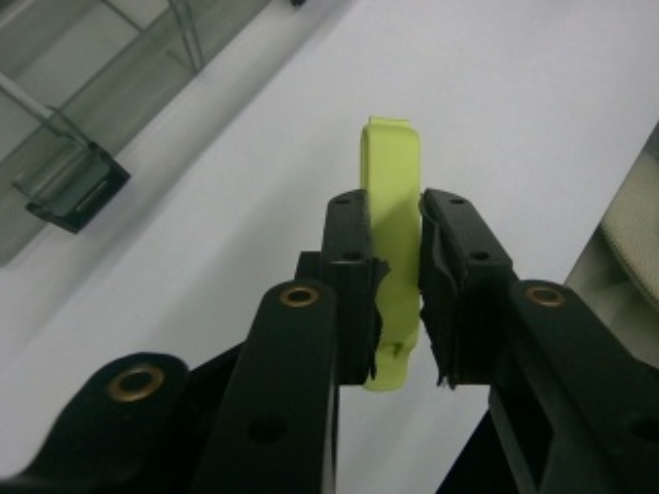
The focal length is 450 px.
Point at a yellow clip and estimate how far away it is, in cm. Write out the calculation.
Position in the image: (390, 138)
Endpoints: (390, 120), (390, 390)
Size in pixels = 390 - 120 = 270 px
Actual size ≈ 6.1 cm
Depth = focal length · actual size / size in pixels = 450 · 6.1 / 270 = 10.2 cm
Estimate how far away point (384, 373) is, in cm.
10.1
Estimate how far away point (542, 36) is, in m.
0.203
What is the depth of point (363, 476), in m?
0.159
